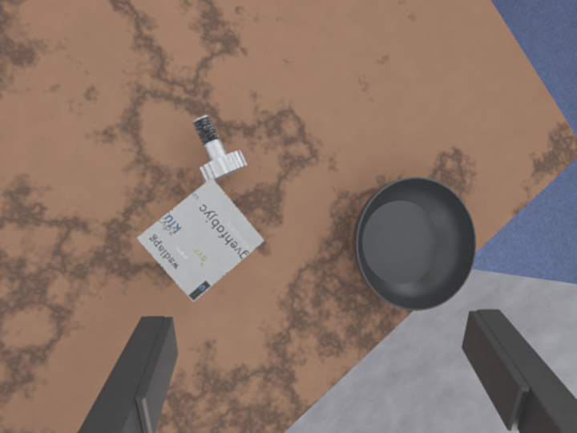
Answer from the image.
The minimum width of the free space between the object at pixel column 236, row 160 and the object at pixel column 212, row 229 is 0.9cm.
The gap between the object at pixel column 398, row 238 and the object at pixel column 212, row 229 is 11.9cm.
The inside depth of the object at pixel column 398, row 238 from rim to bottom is 3.8cm.
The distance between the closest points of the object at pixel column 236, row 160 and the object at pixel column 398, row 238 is 13.0cm.
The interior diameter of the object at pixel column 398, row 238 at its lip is 14.2cm.
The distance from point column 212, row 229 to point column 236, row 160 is 13.5cm.
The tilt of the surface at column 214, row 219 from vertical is 90°.
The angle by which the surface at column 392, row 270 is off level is 0°.
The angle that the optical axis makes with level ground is 76°.
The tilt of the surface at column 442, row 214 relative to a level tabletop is 44°.
